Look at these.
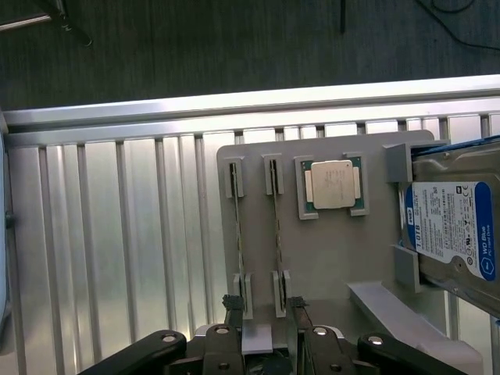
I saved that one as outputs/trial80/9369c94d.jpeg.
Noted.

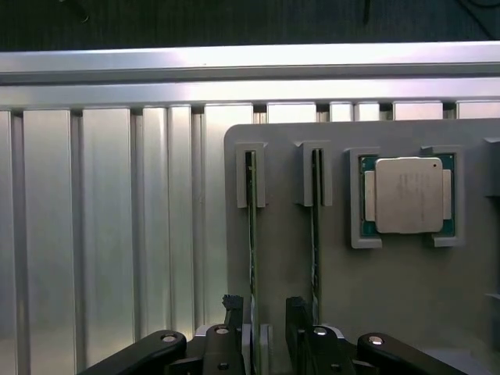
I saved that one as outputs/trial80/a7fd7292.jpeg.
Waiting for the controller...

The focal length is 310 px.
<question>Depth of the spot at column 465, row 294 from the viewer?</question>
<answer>Approximately 0.186 metres.</answer>
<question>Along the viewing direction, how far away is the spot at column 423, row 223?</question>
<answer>It's 0.173 metres away.</answer>
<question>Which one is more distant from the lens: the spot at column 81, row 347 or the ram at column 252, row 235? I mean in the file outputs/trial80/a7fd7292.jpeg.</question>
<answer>Probably the spot at column 81, row 347.</answer>
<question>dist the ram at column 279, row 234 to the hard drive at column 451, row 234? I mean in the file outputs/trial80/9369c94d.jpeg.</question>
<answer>Around 0.138 metres.</answer>
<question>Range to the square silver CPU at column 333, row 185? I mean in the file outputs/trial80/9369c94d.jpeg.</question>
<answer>Roughly 0.279 metres.</answer>
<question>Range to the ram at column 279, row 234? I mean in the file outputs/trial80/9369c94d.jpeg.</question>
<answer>Roughly 0.290 metres from the viewpoint.</answer>
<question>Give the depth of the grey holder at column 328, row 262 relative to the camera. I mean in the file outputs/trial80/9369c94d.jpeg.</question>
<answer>It's roughly 0.294 metres from the lens.</answer>
